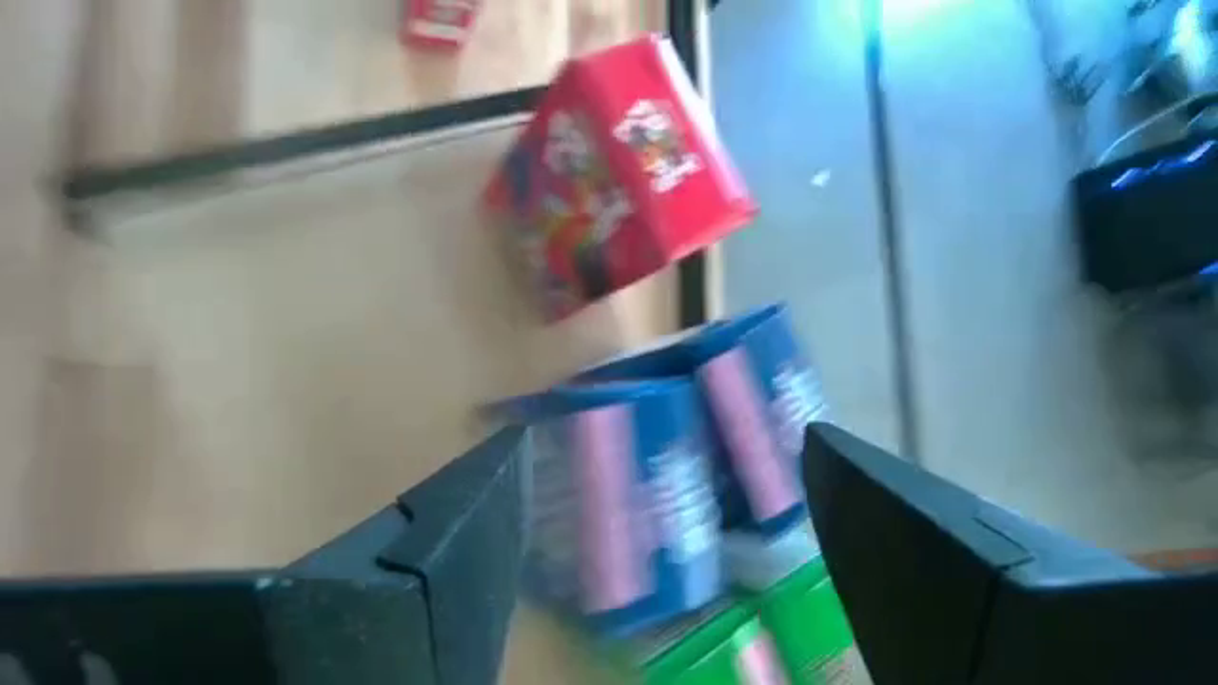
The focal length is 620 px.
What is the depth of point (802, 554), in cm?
20.6
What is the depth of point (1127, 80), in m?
2.769
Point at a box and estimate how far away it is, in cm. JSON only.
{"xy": [615, 191], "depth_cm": 20.2}
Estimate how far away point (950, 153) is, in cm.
222.6
